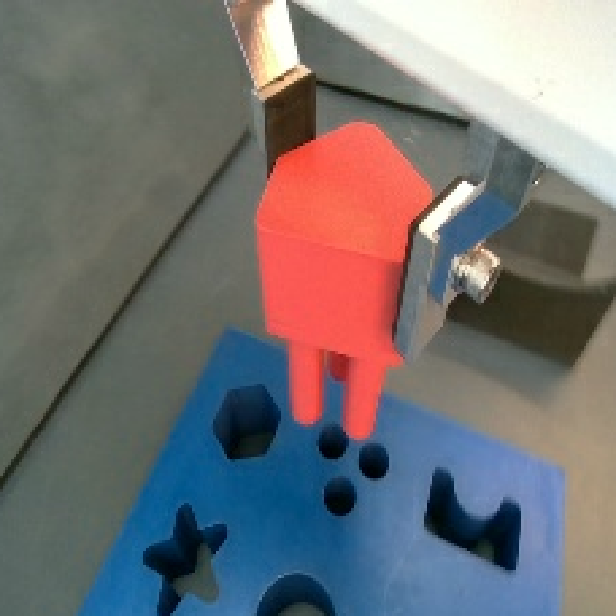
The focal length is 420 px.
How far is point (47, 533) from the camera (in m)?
0.283
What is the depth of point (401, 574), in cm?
22.1
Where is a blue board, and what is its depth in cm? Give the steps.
Location: (430, 547)
Opposite edges: (133, 511), (563, 511)
Apparent span = 563 − 133 = 430 px
Real span ≈ 24.2 cm
Distance from the camera = focal length × real span ÷ apparent span = 420 × 24.2 ÷ 430 = 23.6 cm
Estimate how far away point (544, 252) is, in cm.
38.1
